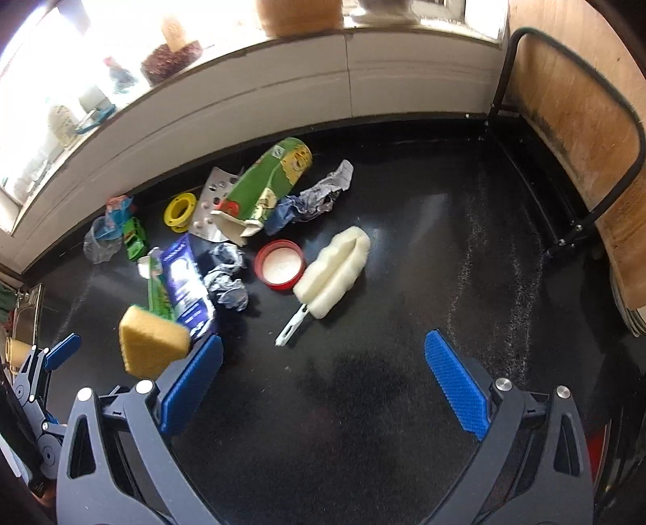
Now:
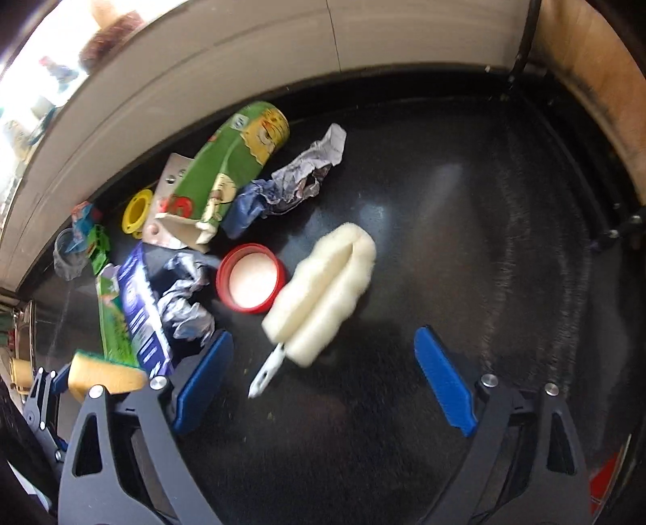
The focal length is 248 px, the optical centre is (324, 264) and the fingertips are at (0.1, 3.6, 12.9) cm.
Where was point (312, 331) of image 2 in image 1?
[327, 293]
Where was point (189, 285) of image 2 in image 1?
[233, 266]
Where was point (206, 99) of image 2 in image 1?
[247, 128]
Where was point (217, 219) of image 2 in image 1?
[264, 219]
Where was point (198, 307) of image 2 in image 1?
[239, 281]
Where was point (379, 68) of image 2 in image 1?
[382, 117]
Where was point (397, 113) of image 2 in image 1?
[393, 152]
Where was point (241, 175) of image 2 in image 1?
[279, 191]
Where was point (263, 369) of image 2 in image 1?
[288, 325]
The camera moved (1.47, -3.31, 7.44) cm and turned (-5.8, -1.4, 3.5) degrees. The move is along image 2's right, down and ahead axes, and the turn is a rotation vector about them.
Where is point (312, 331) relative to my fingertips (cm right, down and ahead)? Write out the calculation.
In image 1: (327, 293)
Lens distortion: small
Corrected for the turn = (327, 293) rotated by (5.8, 1.4, -3.5) degrees = (334, 267)
Disparity in y = 267 - 331 = -64 px
Pixels from centre = 267 - 264 = 3 px
Depth = (focal length * move down - pixels from centre * move ahead) / disparity = (248 * (-3.31) - 3 * 7.44) / (-64) = (-820.88 - 22.32) / (-64) = -843.2 / (-64) = 13.2 cm
Right of the camera = (x - centre x) * depth / focal length = (312 - 324) * 13.2 / 248 = -0.6 cm
Down from the camera = (y - centre y) * depth / focal length = (331 - 264) * 13.2 / 248 = 3.6 cm
From the fingertips = (right, down, depth) - fingertips = (-0.6, 3.6, 13.2) - (0.1, 3.6, 12.9) = (-0.7, 0.0, 0.3) cm
Would the fingertips close on that exact spot? yes
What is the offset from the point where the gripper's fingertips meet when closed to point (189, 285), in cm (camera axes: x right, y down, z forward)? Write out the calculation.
In image 1: (233, 266)
Lens distortion: too large to triangulate
Depth ~ 17.1 cm
Right of the camera ~ -10.4 cm
Down from the camera ~ 1.7 cm
From the fingertips = (right, down, depth) - fingertips = (-10.4, 1.7, 17.1) - (0.1, 3.6, 12.9) = (-10.5, -1.9, 4.2) cm
Would the fingertips close on that exact spot? no
